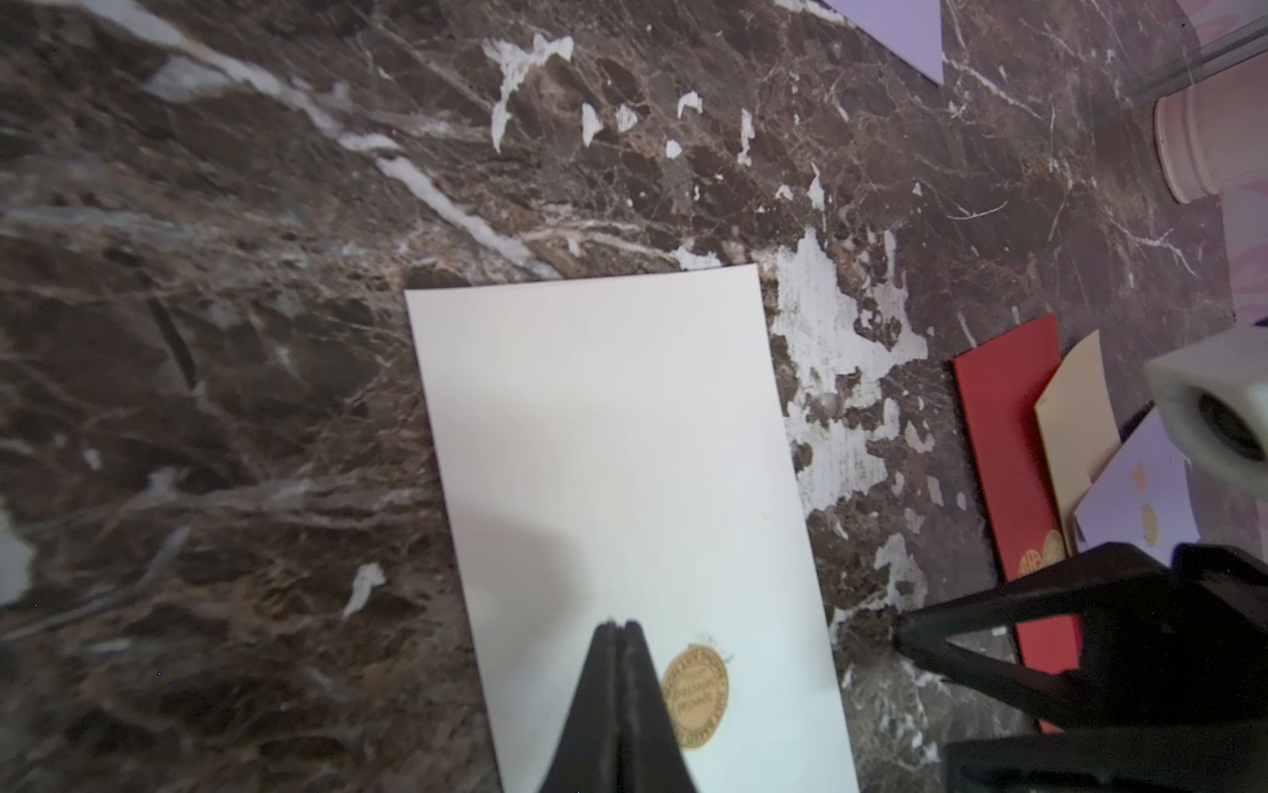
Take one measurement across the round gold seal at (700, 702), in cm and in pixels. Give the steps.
True size ≈ 2.5 cm
Edge pixels: (684, 651), (711, 736)
Size in pixels = √((711 − 684)² + (736 − 651)²) = 89 px
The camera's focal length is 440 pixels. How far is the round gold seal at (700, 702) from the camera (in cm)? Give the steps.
Distance from the camera = focal length × true size / size in pixels = 440 × 2.5 / 89 = 12.4 cm
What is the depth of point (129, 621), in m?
0.08
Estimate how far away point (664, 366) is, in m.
0.13
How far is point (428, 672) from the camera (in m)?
0.10
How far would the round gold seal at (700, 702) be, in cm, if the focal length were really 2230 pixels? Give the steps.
Distance from the camera = focal length × true size / size in pixels = 2230 × 2.5 / 89 = 62.6 cm
